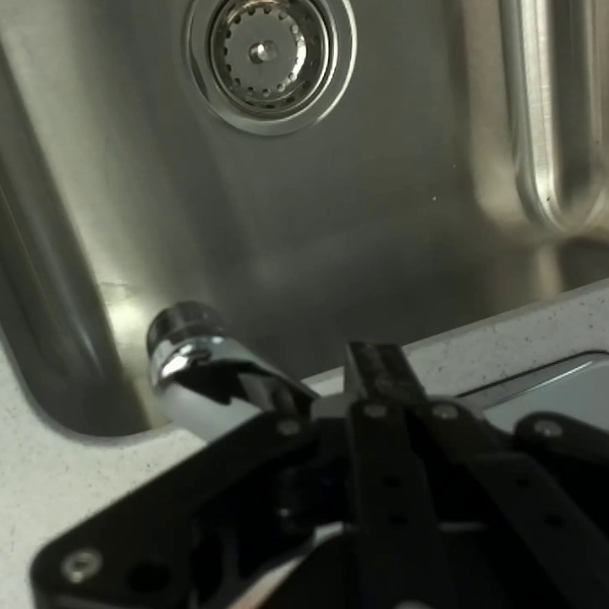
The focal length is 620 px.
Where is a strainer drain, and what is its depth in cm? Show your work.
Position in the image: (271, 41)
Endpoints: (210, 58), (328, 58)
Apparent size = 328 - 210 = 118 px
Actual size ~ 8.3 cm
Depth = focal length * actual size / apparent size = 620 * 8.3 / 118 = 43.6 cm
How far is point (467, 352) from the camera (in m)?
0.339
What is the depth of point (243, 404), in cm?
14.3
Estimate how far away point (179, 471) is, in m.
0.107
